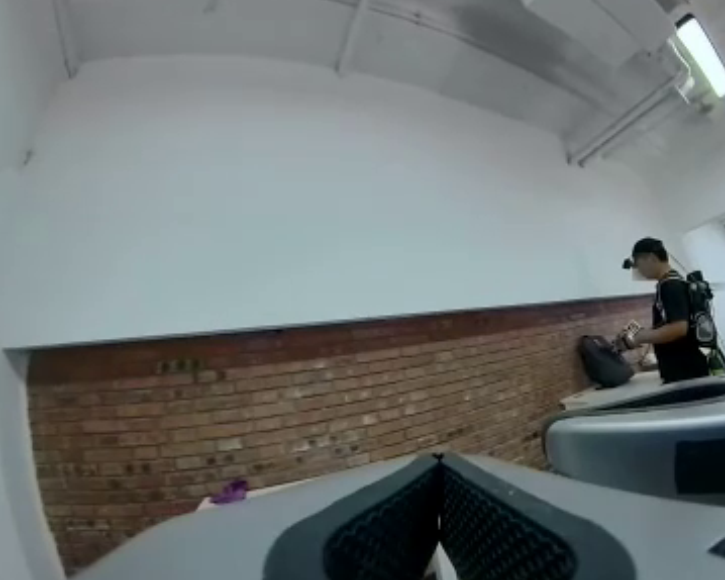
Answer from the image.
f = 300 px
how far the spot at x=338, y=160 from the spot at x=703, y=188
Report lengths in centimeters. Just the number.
423.3

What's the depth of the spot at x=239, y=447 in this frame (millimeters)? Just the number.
1205

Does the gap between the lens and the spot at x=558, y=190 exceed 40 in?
Yes

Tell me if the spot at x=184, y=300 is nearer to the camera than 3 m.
Yes

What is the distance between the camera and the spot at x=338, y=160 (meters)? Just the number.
1.603

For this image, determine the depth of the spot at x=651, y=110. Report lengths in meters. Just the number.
1.667

